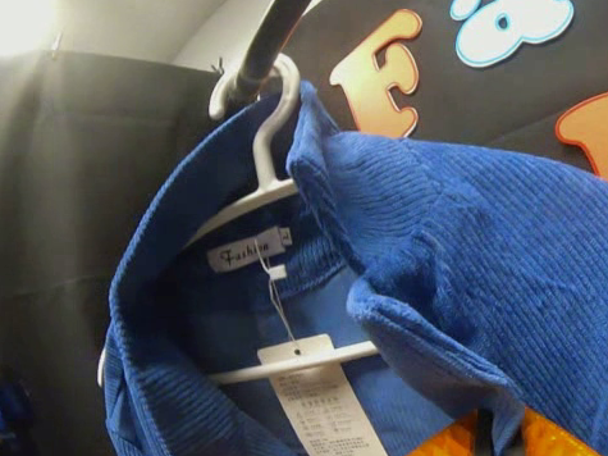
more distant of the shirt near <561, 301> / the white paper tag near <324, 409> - the white paper tag
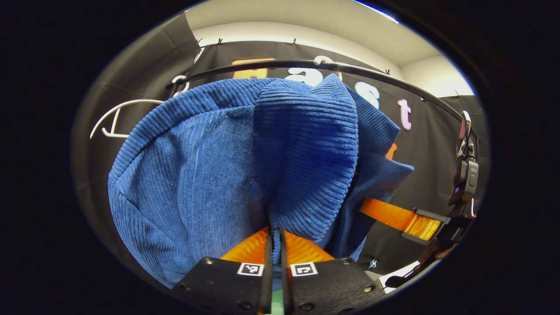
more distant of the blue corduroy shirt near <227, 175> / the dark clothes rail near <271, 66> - the dark clothes rail
